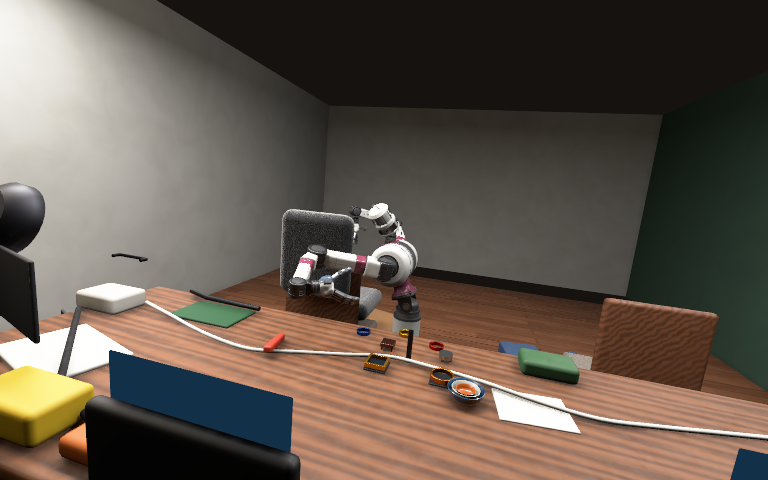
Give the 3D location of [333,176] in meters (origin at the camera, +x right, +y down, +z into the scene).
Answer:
(-1.033, -1.299, 6.905)

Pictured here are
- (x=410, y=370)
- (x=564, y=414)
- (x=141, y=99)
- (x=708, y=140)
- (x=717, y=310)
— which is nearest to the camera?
(x=564, y=414)

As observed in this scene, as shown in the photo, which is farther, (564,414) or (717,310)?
(717,310)

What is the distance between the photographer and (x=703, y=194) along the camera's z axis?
4.162 meters

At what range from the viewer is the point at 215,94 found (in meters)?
3.887

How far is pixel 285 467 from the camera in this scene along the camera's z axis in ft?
1.645

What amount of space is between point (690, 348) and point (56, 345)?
2.887 meters

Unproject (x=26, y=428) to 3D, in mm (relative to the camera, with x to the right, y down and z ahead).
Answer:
(-875, 461, 826)

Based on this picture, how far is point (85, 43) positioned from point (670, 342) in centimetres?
438.9

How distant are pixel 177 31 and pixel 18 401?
365.3 cm

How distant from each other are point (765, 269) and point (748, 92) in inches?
77.42

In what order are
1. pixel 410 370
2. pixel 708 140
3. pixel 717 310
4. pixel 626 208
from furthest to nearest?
pixel 626 208
pixel 708 140
pixel 717 310
pixel 410 370

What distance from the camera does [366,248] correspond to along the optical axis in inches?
272.48

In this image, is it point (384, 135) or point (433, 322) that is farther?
point (384, 135)

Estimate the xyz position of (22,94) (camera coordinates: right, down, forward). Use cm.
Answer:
(-243.6, -98.1, 227.4)

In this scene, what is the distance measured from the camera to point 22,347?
1.256 m

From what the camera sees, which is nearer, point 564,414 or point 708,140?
point 564,414

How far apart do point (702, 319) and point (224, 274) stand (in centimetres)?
457.4

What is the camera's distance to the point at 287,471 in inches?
19.67

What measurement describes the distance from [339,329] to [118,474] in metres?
1.123

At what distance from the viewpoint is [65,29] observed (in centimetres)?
245.7

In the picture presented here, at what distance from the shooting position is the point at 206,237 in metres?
4.022

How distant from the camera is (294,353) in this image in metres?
1.412
